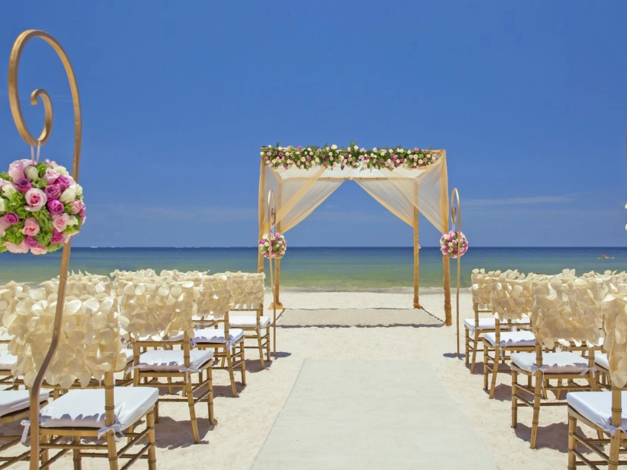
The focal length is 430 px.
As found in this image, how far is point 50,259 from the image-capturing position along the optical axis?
135ft

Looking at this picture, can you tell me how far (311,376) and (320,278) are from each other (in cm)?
1797

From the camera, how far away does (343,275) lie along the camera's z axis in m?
24.5

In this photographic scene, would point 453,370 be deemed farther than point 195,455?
Yes

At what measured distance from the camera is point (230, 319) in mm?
5737

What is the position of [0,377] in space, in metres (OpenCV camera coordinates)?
(-3.42, 1.57, 4.95)

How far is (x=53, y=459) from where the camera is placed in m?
2.45

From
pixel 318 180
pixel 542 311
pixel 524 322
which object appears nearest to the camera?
pixel 542 311

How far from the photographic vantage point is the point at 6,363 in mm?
3681

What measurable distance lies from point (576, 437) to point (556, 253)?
2258 inches

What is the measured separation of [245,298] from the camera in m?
5.35

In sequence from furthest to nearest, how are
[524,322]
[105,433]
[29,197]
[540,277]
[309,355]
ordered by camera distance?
1. [309,355]
2. [524,322]
3. [540,277]
4. [105,433]
5. [29,197]

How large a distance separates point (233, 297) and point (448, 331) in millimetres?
4051

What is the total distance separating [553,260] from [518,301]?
4215 cm

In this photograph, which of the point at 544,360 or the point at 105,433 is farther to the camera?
the point at 544,360

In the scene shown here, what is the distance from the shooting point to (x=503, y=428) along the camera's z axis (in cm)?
336

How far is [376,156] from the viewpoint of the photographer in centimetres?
801

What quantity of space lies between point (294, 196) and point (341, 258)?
33663mm

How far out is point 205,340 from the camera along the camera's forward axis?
14.8ft

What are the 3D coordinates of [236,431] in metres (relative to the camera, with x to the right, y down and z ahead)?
(-0.62, 1.60, 3.52)

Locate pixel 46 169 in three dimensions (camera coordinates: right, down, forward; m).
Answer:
(-1.08, -0.27, 1.83)

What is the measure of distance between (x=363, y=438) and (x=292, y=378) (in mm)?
1868

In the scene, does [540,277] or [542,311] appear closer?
[542,311]
